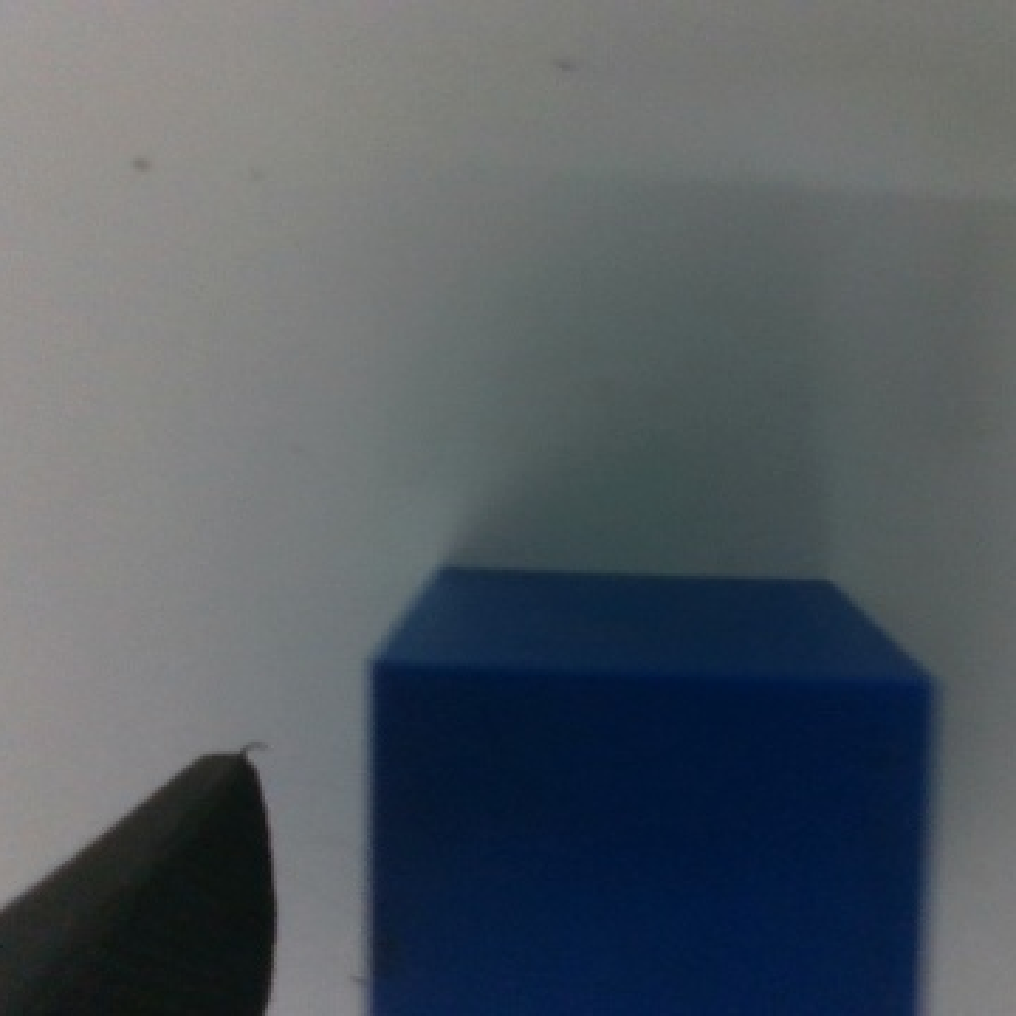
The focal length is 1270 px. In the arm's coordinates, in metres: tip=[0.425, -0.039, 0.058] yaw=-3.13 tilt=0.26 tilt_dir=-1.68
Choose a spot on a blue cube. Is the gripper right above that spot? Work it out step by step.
Blue cube: pixel (650, 735)
Going straight down, the gripper lands at: (668, 814)
Offset right in the image ≈ -0.001 m
Offset up in the image ≈ 0.008 m
Image right, in the arm's axes = (cos(yaw), sin(yaw)) = (cos(-3.13), sin(-3.13)) = (-1.000, -0.012)
Image up, in the arm's axes = (-sin(yaw), cos(yaw)) = (0.012, -1.000)
Move = offset right * image right + offset up * image up = -0.001 * (-1.000, -0.012) + 0.008 * (0.012, -1.000) = (0.001, -0.008) m
New position = tip + move = (0.425, -0.039) + (0.001, -0.008) = (0.426, -0.047) m
Distance to move = sqrt(0.001^2 + (-0.008)^2) = 0.008 m
Lined up (within 0.02 m)? 0.008 < 0.02, so yes
